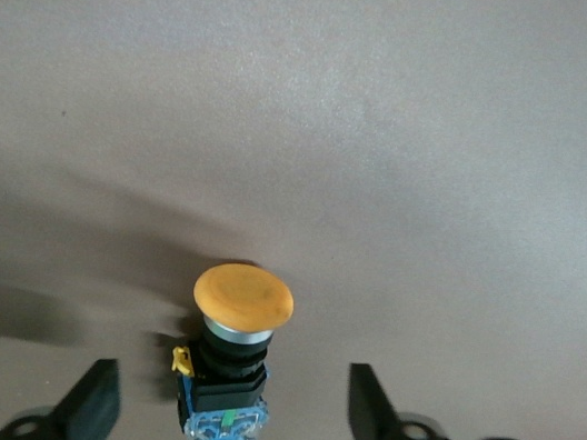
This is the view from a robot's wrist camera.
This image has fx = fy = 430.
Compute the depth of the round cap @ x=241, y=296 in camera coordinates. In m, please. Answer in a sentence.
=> From where the picture was taken, the round cap @ x=241, y=296 is about 0.163 m away.
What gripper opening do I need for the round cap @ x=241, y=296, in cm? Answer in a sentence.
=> The round cap @ x=241, y=296 is roughly 3.8 cm across.
